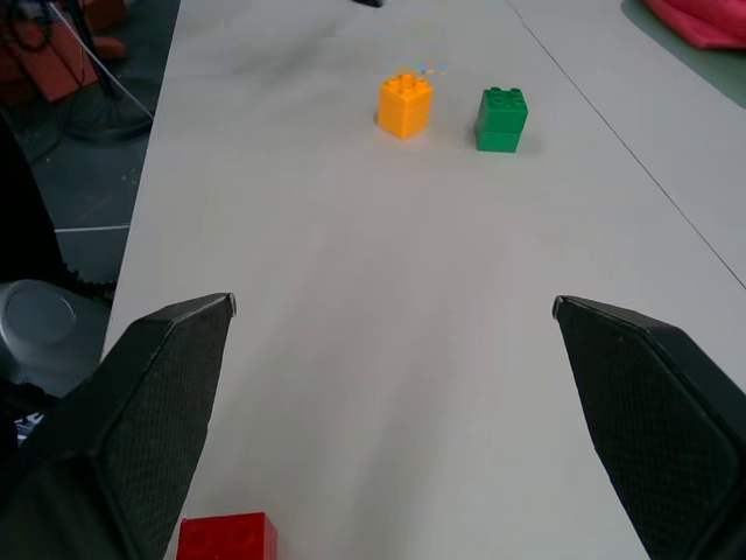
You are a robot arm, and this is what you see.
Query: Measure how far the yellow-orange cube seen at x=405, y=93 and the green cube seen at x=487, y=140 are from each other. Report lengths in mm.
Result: 75 mm.
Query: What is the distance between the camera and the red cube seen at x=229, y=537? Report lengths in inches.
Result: 6.4 in.
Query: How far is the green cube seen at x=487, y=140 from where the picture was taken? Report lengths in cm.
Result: 36.3 cm.
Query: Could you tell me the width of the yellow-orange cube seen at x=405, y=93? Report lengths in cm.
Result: 4.1 cm.
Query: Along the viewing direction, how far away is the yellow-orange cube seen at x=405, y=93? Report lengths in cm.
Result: 35.3 cm.
